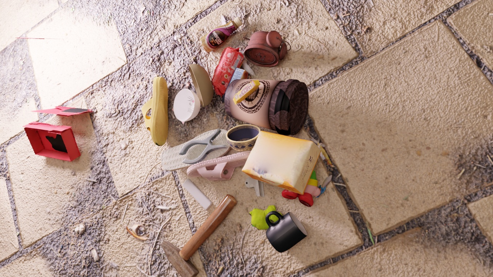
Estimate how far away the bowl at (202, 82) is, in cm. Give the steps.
Opposite edges: (194, 63), (207, 105)
True span: about 15.0 cm
Apparent span = sqrt((207 - 194)^2 + (105 - 63)^2) = 44 px
Focal length: about 350 px
Distance from the camera = focal length * true span / apparent span = 350 * 15.0 / 44 = 119.3 cm
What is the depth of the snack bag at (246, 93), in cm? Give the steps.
Opposite edges: (233, 101), (259, 80)
True span: about 9.7 cm
Apparent span = sqrt((259 - 233)^2 + (101 - 80)^2) = 33 px
Distance from the camera = focal length * true span / apparent span = 350 * 9.7 / 33 = 102.9 cm
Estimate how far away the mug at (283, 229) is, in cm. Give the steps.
Opposite edges: (270, 211), (294, 245)
True span: about 12.1 cm
Apparent span = sqrt((294 - 270)^2 + (245 - 211)^2) = 42 px
Distance from the camera = focal length * true span / apparent span = 350 * 12.1 / 42 = 100.8 cm
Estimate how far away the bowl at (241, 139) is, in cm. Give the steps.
Opposite edges: (225, 136), (257, 136)
True span: about 10.4 cm
Apparent span = 257 - 225 = 32 px
Distance from the camera = focal length * true span / apparent span = 350 * 10.4 / 32 = 113.8 cm
